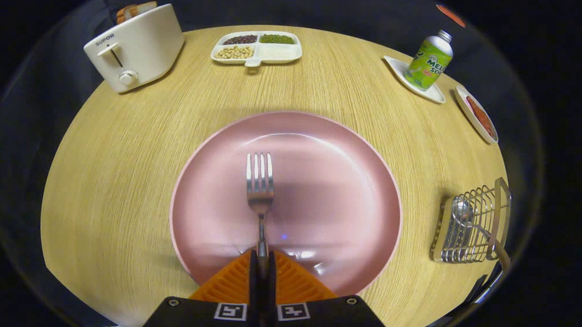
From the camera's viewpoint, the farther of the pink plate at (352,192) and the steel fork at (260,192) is the pink plate.
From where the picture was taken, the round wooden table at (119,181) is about 0.17 m away.
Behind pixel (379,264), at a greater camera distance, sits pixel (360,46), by 0.24 m.
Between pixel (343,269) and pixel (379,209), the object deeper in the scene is pixel (379,209).
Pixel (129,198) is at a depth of 0.16 m.
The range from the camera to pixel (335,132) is 0.20 m.
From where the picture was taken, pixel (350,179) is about 0.19 m away.
